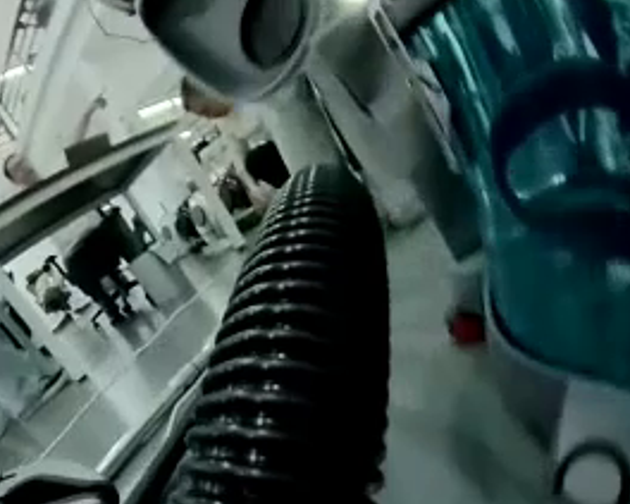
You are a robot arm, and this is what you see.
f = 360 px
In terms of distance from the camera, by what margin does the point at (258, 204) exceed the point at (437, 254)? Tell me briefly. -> Something like 195.8 centimeters.
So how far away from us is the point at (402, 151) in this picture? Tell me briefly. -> Around 44.2 centimeters.
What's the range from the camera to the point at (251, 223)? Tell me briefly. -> Around 275.1 centimeters.
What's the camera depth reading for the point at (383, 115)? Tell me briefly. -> Estimated at 44.2 centimeters.
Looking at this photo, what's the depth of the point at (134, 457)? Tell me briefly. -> Its depth is about 50.6 centimeters.
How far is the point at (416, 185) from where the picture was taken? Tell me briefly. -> The point at (416, 185) sits about 44.5 centimeters away.
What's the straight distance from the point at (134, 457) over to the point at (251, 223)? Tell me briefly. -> Best guess: 232.0 centimeters.
